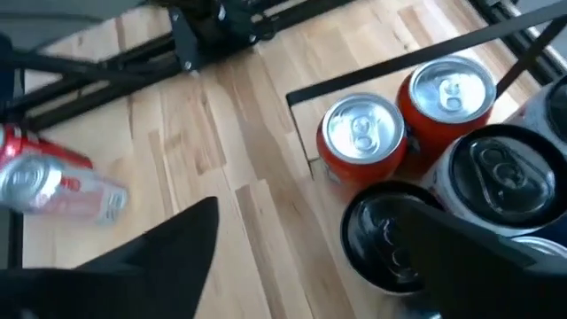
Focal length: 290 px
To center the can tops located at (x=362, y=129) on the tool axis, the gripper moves 1.6 in to the right and 0.2 in up.
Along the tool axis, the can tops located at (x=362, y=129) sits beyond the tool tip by 3.8 in.
